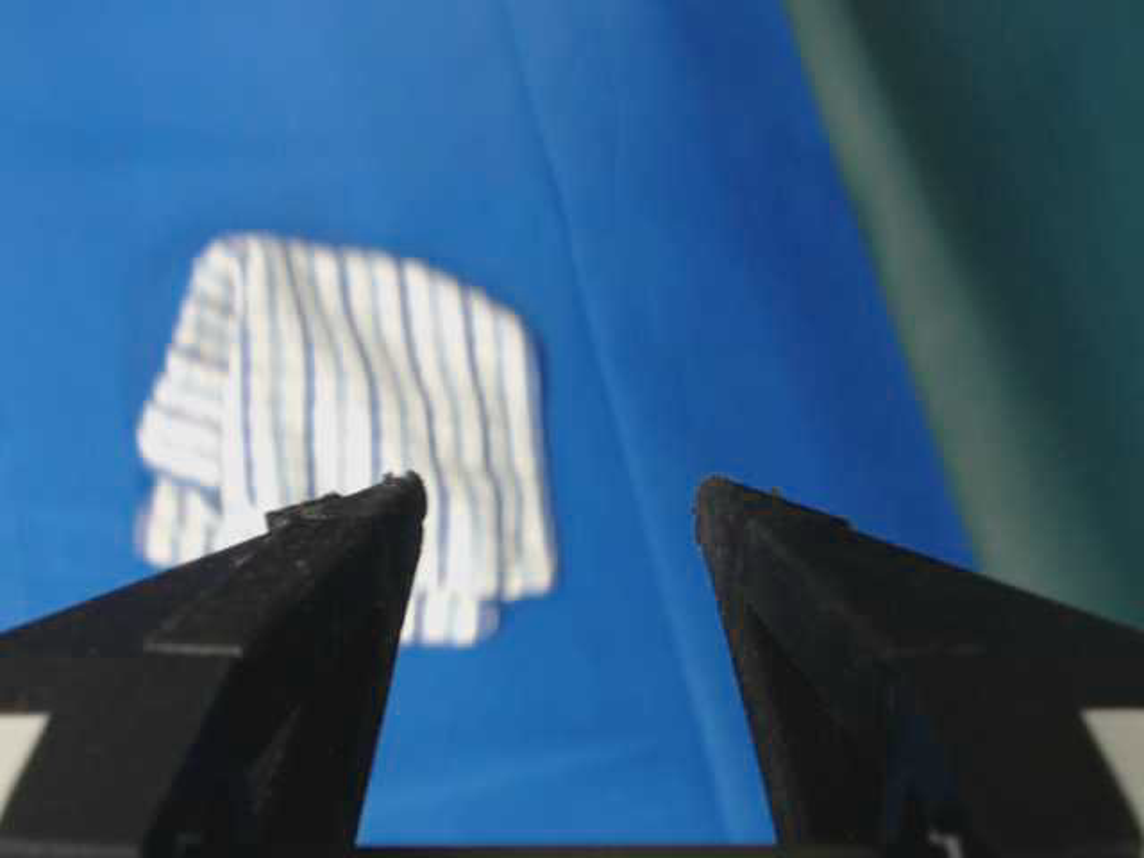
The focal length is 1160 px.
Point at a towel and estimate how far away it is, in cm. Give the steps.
Position in the image: (328, 367)
Edge pixels: (160, 373), (545, 493)
Size in the image = sqrt((545 - 160)^2 + (493 - 373)^2) = 403 px
True size: about 17.5 cm
Distance from the camera = focal length * true size / size in the image = 1160 * 17.5 / 403 = 50.4 cm
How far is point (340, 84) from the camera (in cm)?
56.5
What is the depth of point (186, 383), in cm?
50.1
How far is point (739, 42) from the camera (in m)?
0.619
